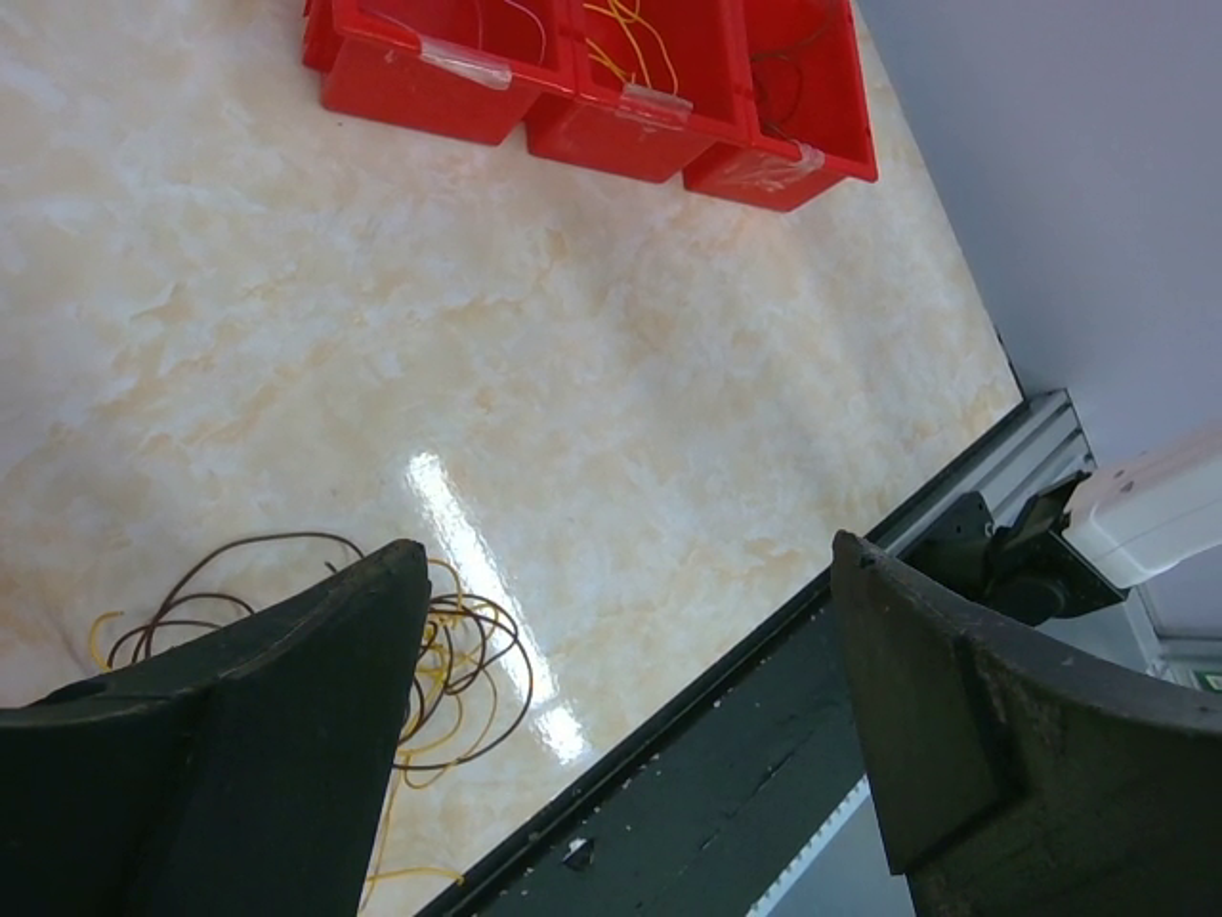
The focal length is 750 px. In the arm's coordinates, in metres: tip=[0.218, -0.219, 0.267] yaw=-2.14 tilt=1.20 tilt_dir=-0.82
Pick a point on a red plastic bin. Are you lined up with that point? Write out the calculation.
Red plastic bin: pixel (455, 67)
Going straight down, the gripper lands at: (346, 611)
Gap right in the picture ≈ 0.007 m
Gap up in the picture ≈ 0.245 m
Picture right, in the arm's axes = (cos(yaw), sin(yaw)) = (cos(-2.14), sin(-2.14)) = (-0.539, -0.842)
Picture up, in the arm's axes = (-sin(yaw), cos(yaw)) = (0.842, -0.539)
Move = gap right × picture right + gap up × picture up = 0.007 × (-0.539, -0.842) + 0.245 × (0.842, -0.539) = (0.203, -0.138) m
Target = tip + move = (0.218, -0.219) + (0.203, -0.138) = (0.421, -0.357) m
Length of the move = √(0.203² + (-0.138)²) = 0.245 m
Lined up (within 0.02 m)? 0.245 ≥ 0.02, so no
